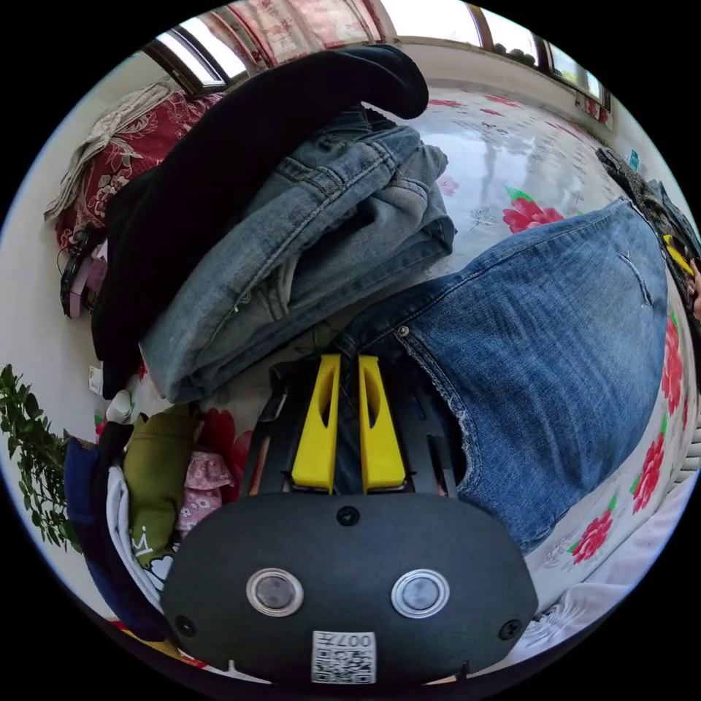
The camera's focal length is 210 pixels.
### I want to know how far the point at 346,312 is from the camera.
About 215 millimetres.

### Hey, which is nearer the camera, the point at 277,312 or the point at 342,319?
The point at 277,312 is in front.

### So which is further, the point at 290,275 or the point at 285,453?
The point at 290,275, I'd say.

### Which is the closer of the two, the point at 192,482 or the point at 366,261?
Should be the point at 366,261.

